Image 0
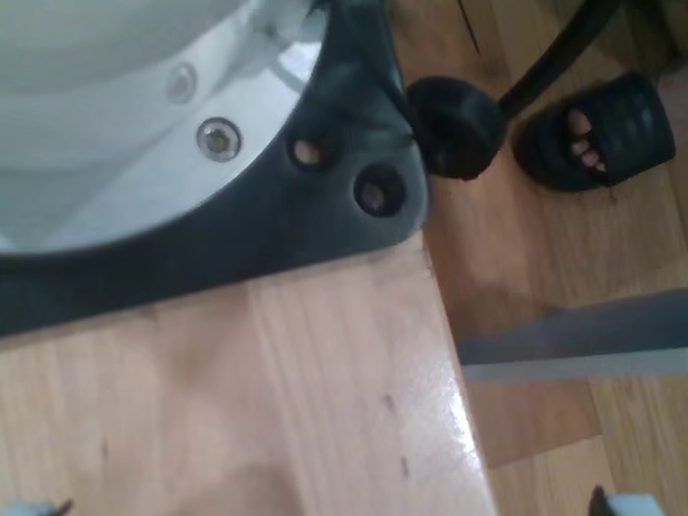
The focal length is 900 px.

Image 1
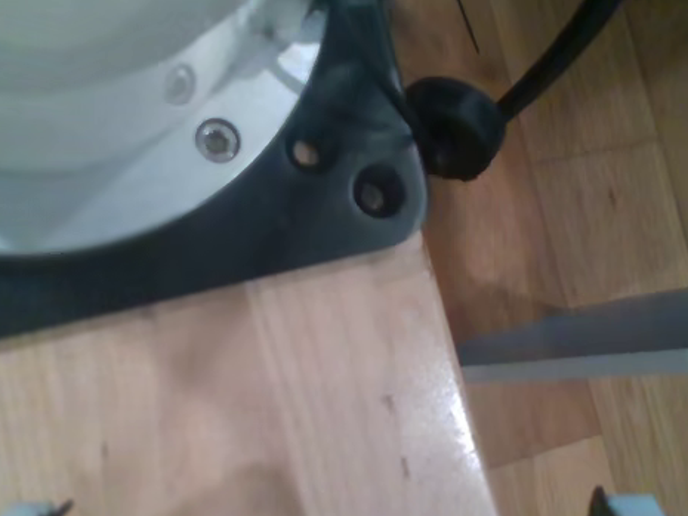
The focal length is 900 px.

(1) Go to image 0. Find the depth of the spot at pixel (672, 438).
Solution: 103.8 cm
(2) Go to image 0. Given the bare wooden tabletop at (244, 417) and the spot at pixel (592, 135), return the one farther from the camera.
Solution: The spot at pixel (592, 135)
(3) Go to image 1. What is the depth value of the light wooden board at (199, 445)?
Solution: 17.9 cm
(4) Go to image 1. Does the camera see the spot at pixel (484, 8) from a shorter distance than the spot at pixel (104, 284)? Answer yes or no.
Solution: No
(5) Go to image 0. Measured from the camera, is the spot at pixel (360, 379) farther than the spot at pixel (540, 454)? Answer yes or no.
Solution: No
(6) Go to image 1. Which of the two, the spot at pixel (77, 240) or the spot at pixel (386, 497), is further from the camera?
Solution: The spot at pixel (386, 497)
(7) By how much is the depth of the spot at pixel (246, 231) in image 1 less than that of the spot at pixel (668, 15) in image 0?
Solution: 96.3 cm
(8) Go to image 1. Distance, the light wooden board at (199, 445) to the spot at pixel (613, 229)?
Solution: 96.4 cm
